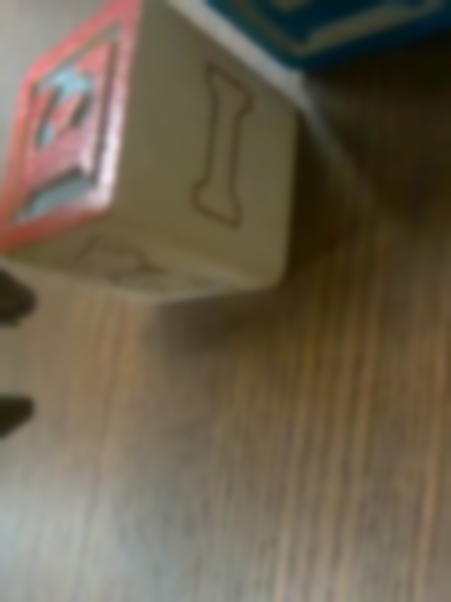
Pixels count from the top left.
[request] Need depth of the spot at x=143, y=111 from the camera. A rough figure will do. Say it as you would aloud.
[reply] seventy millimetres
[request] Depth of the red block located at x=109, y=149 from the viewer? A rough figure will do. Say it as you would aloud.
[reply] sixty-eight millimetres
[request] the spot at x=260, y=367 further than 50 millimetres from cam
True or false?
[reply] true
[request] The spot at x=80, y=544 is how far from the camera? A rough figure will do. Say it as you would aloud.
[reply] one hundred five millimetres
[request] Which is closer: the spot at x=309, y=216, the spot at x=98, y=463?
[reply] the spot at x=309, y=216
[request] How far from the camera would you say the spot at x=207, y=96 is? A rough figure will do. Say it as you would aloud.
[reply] seventy-seven millimetres
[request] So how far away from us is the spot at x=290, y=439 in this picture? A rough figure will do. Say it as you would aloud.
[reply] seventy-eight millimetres
